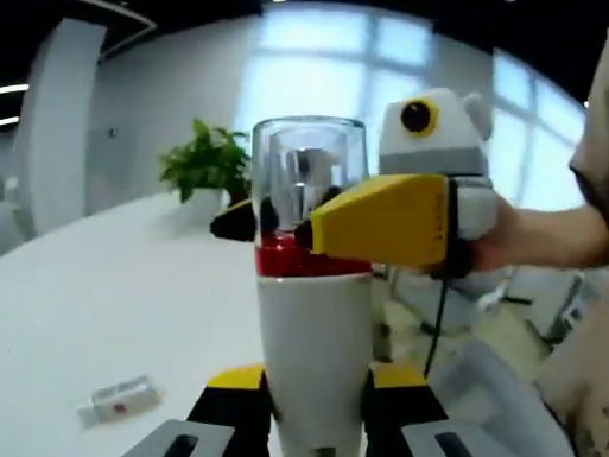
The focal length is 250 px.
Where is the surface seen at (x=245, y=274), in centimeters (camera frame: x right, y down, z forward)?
(-13.6, 10.4, 56.0)

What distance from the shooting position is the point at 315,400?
2.85 inches

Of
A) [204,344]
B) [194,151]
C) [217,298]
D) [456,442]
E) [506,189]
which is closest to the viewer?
[456,442]

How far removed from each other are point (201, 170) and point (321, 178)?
0.771m

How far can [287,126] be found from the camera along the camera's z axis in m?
0.076

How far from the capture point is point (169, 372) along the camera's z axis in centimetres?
26.4

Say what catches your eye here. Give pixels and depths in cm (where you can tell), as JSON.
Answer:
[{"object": "bottle", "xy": [313, 322], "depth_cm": 7.2}, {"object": "bench", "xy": [58, 322]}]

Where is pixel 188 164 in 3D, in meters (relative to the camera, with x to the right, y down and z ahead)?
(-0.411, -0.237, 0.812)

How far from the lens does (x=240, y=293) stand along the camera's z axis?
19.03 inches

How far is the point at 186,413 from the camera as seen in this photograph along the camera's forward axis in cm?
21.0

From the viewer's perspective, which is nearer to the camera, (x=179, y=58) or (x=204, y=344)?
(x=204, y=344)

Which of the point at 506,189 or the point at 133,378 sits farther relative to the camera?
the point at 506,189

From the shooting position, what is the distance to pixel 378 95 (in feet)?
6.199

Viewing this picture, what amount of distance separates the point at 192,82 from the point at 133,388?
2.596m

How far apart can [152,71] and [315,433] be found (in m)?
3.124

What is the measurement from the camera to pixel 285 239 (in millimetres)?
75

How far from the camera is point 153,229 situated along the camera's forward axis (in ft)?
2.514

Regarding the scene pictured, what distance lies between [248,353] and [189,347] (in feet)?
0.304
